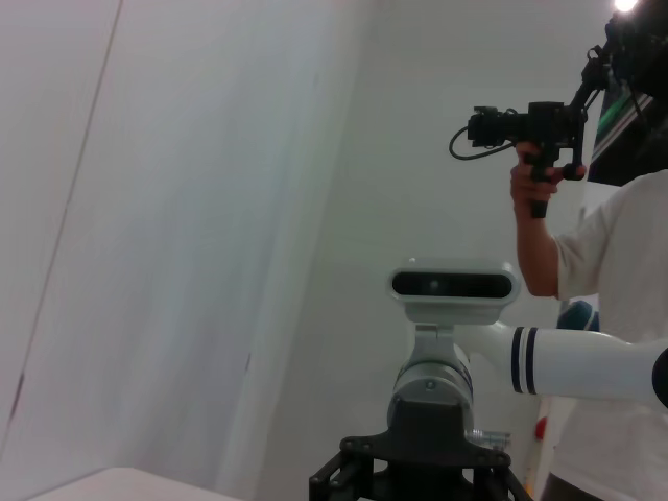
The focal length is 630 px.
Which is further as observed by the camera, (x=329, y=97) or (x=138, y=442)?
(x=329, y=97)

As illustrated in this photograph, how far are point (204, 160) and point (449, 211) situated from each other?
82.6 cm

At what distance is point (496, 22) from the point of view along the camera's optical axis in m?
1.578

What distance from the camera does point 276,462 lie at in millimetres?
1582

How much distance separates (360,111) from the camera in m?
1.596

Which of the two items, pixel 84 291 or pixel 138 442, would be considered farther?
pixel 138 442

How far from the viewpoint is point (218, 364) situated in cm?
116.9

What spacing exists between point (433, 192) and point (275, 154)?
54.2cm

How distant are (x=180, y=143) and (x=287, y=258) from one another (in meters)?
0.611

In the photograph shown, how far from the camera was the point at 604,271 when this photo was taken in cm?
102.0

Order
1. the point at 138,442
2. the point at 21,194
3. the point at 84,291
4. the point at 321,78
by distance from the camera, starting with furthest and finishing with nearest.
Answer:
the point at 321,78 > the point at 138,442 > the point at 84,291 > the point at 21,194

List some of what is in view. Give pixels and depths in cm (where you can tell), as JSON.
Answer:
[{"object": "handle", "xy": [527, 130]}, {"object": "person", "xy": [611, 313], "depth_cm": 99.8}]

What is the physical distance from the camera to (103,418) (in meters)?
0.821

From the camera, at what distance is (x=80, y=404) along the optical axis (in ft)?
2.501

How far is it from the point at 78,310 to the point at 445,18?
1.233 m

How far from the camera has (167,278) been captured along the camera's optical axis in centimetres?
88.8

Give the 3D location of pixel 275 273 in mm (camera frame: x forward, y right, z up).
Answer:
(1353, -112, -44)

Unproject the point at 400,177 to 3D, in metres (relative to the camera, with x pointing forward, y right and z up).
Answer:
(1.588, 0.182, 0.189)
